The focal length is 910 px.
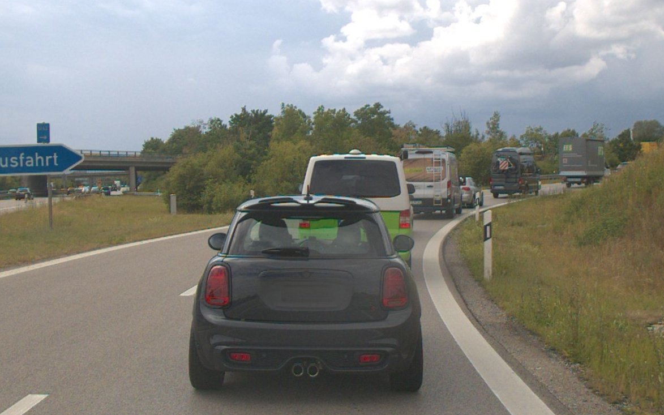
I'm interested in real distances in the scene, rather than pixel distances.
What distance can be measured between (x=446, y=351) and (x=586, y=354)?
4.12 feet

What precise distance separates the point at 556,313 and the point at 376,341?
4514mm

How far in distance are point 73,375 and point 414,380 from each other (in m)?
2.79

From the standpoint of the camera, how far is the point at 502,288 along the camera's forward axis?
1291 centimetres

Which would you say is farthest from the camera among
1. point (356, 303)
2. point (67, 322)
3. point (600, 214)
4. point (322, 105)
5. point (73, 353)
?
point (322, 105)

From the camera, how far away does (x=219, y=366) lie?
21.0ft

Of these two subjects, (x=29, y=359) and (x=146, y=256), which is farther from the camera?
(x=146, y=256)

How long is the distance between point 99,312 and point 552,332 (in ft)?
17.0

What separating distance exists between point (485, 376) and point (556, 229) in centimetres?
2021

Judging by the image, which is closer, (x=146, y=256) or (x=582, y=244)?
(x=146, y=256)

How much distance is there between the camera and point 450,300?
12.1 m

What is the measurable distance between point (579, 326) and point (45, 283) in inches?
331

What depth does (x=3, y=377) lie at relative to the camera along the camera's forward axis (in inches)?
283

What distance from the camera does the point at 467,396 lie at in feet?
22.2

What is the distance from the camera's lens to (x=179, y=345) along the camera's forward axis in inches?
341

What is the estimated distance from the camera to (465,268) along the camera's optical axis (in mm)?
16961

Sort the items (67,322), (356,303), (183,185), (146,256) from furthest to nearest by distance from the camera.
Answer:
(183,185) > (146,256) > (67,322) > (356,303)

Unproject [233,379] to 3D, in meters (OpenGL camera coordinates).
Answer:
(-0.69, -1.15, -6.41)

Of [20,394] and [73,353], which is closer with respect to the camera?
[20,394]

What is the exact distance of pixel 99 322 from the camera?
10131 mm

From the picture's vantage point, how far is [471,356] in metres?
8.24

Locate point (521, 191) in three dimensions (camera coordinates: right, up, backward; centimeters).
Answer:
(990, 79, -4815)

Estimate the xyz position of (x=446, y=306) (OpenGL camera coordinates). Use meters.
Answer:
(1.43, -1.18, -11.52)
